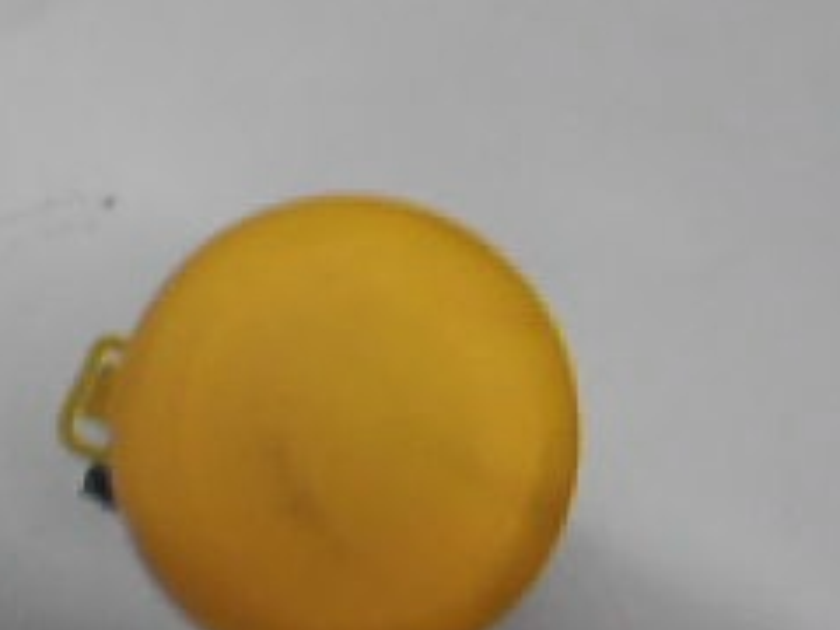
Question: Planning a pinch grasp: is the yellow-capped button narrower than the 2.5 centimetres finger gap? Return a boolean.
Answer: False

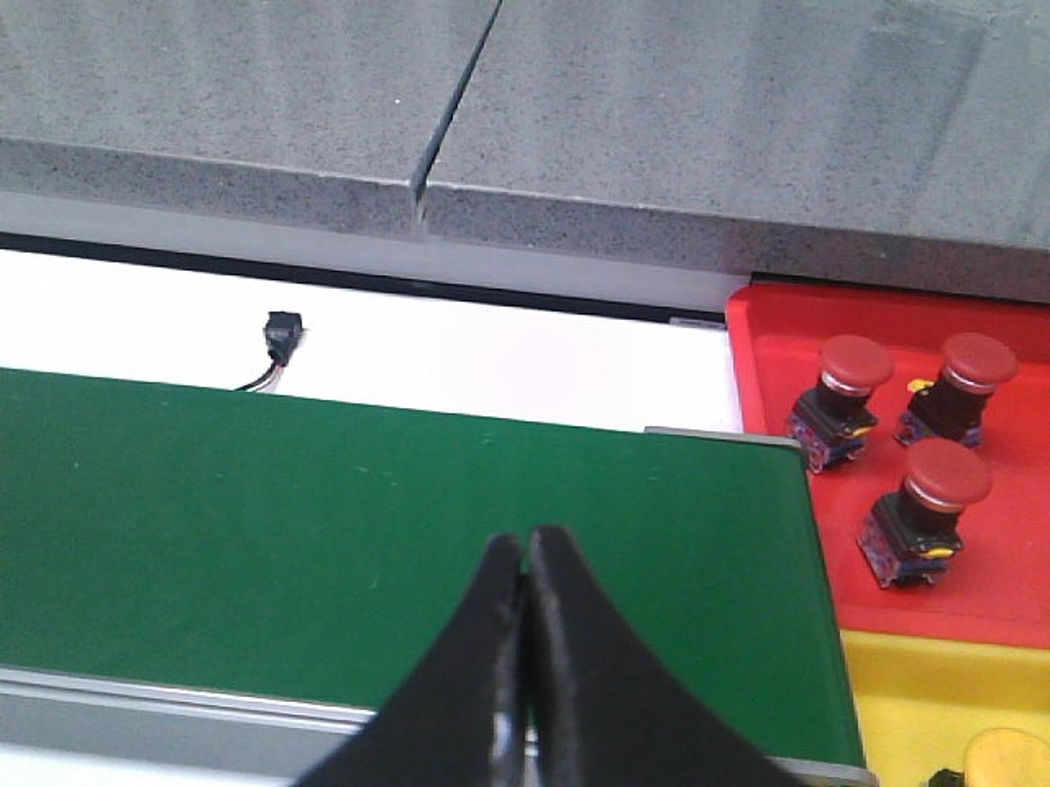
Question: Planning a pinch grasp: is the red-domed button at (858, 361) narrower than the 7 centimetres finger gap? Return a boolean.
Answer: True

